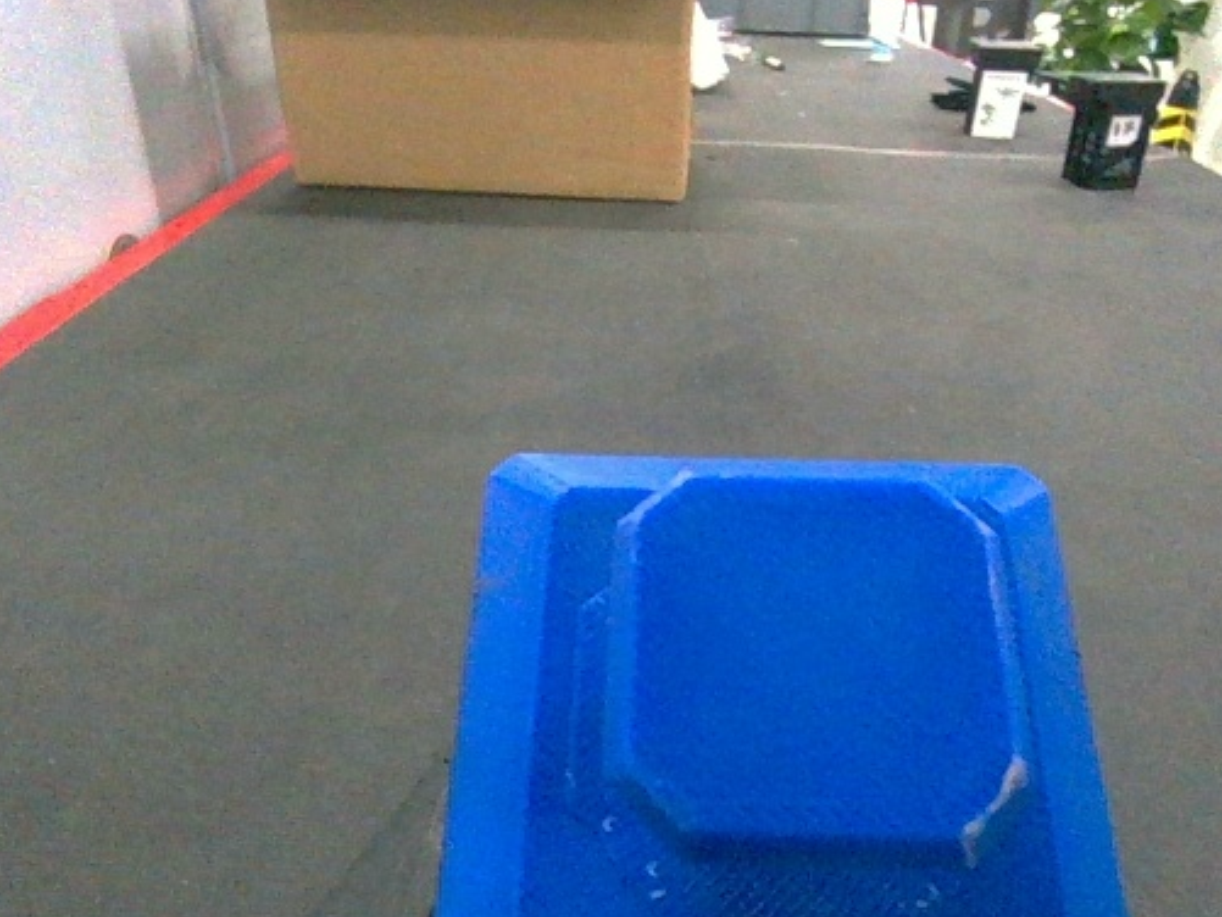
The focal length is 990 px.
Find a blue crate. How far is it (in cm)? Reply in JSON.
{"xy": [779, 835], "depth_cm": 6.1}
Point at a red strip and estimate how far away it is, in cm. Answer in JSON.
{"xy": [47, 315], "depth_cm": 82.0}
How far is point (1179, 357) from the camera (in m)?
0.805
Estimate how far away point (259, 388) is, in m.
0.693
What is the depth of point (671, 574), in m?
0.068
